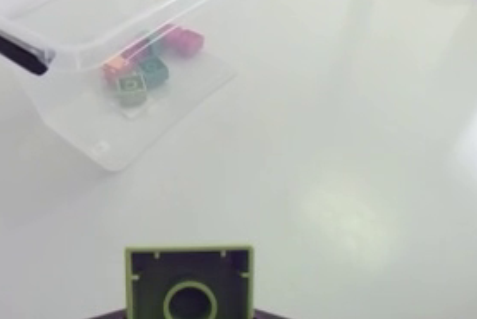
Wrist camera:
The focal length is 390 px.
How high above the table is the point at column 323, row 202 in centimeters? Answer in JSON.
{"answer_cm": 0.0}
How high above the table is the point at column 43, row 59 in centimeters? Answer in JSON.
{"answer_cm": 16.3}
